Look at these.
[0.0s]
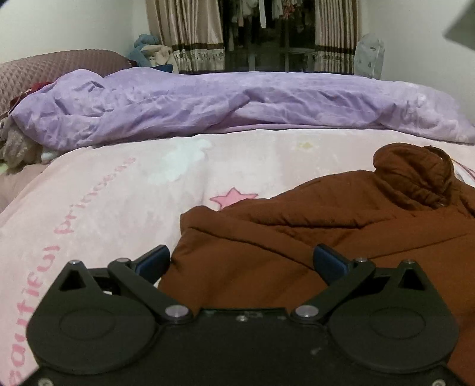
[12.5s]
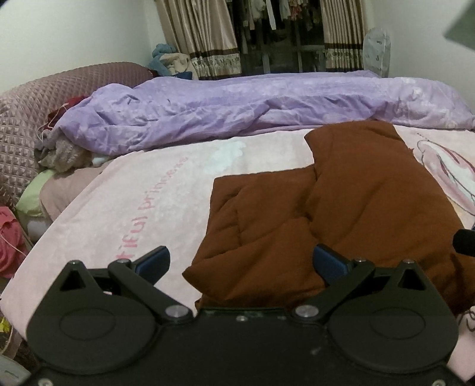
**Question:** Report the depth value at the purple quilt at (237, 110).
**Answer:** 63.7 cm.

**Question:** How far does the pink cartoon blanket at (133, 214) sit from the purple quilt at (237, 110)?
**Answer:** 43.5 cm.

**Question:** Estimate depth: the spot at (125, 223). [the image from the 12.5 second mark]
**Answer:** 34.7 cm.

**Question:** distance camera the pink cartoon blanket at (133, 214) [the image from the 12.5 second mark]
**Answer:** 36.8 cm.

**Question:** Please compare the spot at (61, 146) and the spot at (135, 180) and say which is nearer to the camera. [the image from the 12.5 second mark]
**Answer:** The spot at (135, 180).

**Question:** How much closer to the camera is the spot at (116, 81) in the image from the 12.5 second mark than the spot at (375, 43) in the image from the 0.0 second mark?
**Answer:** 31.0 cm.

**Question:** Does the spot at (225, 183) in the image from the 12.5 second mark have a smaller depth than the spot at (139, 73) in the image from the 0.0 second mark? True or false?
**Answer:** True.

